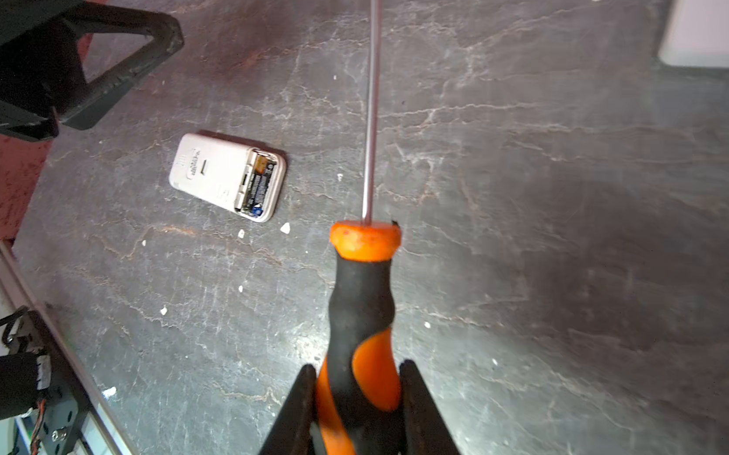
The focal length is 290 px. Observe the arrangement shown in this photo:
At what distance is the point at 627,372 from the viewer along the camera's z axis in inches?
5.67

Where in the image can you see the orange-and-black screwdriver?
(363,303)

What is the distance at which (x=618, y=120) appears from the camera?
156 millimetres

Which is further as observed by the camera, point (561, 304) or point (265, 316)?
point (265, 316)

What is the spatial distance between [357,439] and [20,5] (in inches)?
6.86

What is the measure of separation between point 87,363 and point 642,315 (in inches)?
19.04

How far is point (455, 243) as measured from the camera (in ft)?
0.595

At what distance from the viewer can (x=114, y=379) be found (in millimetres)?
297

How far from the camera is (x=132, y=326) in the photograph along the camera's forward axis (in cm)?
29.8

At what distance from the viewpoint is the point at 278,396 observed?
21.7 centimetres

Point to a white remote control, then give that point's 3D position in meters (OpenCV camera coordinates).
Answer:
(213,172), at (-0.135, -0.046, 0.256)

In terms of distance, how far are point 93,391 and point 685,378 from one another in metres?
0.472

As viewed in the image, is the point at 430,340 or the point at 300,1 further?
the point at 300,1

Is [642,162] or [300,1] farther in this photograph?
[300,1]

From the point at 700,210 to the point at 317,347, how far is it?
0.216m

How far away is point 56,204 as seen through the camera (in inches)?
16.18

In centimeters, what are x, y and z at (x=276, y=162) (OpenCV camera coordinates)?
(-7.2, -5.0, 23.5)

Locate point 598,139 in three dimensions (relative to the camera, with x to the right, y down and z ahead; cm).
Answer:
(12.2, -4.4, 15.9)

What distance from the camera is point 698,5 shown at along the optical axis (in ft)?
0.449
